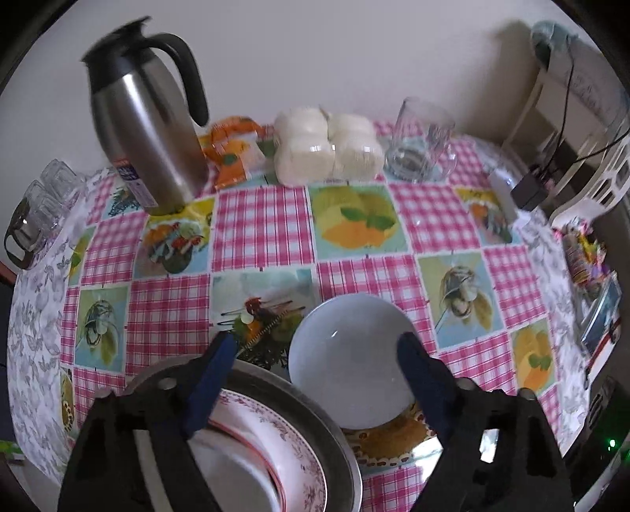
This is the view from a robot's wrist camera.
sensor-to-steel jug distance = 0.19 metres.
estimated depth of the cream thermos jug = Not in the image.
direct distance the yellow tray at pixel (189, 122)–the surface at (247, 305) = No yellow tray in this image.
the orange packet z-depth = 0.29 metres.
